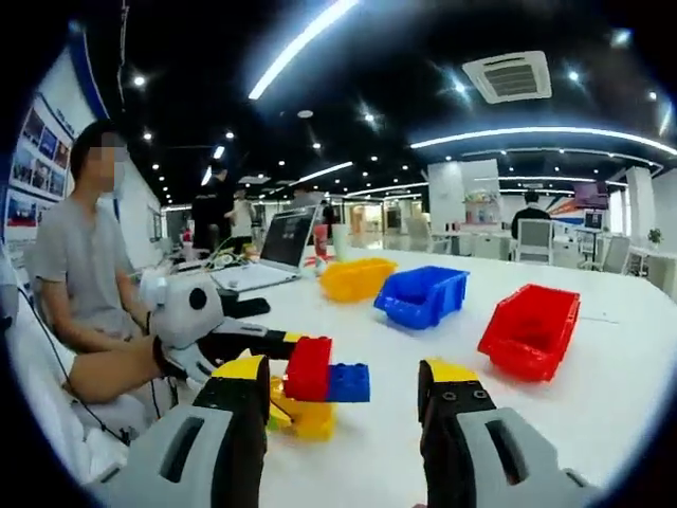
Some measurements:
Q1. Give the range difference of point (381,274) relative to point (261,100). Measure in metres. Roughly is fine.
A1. -1.8 m

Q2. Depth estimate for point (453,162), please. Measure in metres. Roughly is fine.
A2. 4.5 m

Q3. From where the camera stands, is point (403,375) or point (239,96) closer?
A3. point (403,375)

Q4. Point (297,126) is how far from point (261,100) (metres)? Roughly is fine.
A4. 1.0 m

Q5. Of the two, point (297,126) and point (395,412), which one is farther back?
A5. point (297,126)

